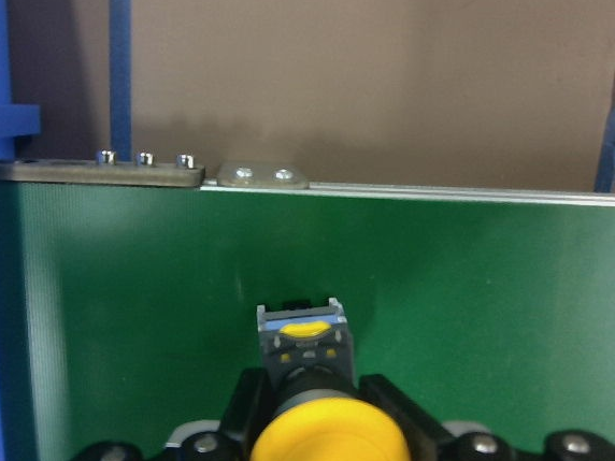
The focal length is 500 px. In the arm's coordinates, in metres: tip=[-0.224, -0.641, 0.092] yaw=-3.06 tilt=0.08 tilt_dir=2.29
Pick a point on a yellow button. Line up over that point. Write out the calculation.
Yellow button: pixel (300, 330)
Spot straight below the gripper: (302, 351)
Error right in the picture ~ -0.002 m
Error up in the picture ~ 0.019 m
Picture right, in the arm's axes = (cos(yaw), sin(yaw)) = (cos(-3.06), sin(-3.06)) = (-0.997, -0.082)
Picture up, in the arm's axes = (-sin(yaw), cos(yaw)) = (0.082, -0.997)
Move = error right * picture right + error up * picture up = -0.002 * (-0.997, -0.082) + 0.019 * (0.082, -0.997) = (0.004, -0.019) m
New position = tip + move = (-0.224, -0.641) + (0.004, -0.019) = (-0.220, -0.660) m
Distance to move = sqrt(0.004**2 + (-0.019)**2) = 0.019 m
Lined up before the move (within 0.02 m)? 0.019 < 0.02, so yes
